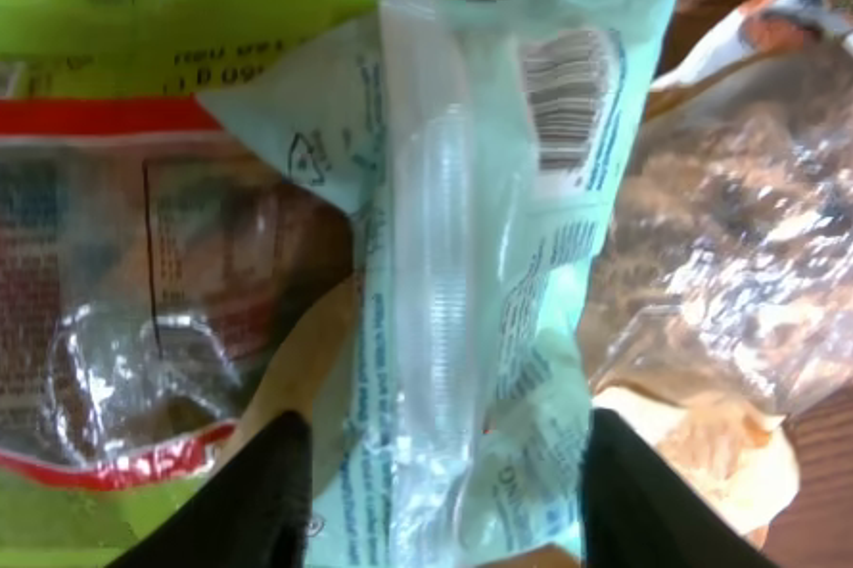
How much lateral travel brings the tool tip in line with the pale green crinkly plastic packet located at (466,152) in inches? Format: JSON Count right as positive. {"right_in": 0.2}
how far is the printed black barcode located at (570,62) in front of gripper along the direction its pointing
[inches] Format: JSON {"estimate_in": 1.2}
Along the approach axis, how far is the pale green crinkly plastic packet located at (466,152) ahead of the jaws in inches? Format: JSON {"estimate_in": 0.6}
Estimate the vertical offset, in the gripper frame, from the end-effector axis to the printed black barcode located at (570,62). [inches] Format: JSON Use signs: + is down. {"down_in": -2.0}
